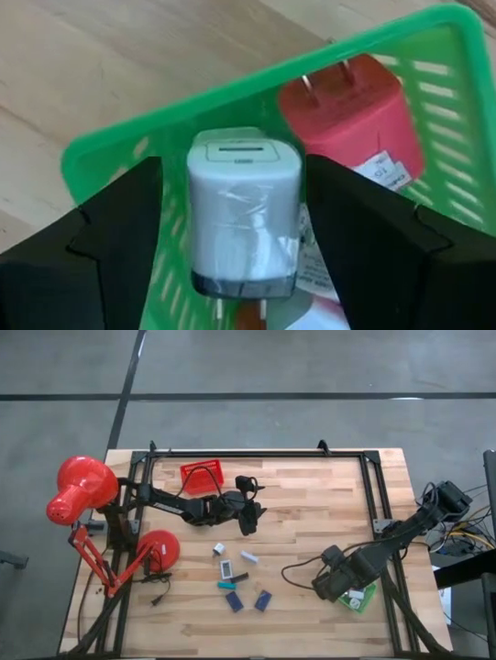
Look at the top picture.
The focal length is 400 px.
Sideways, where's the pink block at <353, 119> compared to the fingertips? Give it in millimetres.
32 right
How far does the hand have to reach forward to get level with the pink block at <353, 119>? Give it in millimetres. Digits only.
10
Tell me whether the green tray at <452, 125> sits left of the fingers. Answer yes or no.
no
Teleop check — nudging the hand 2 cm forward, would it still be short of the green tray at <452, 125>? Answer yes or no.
no
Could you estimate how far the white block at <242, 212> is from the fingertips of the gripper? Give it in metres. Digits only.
0.015
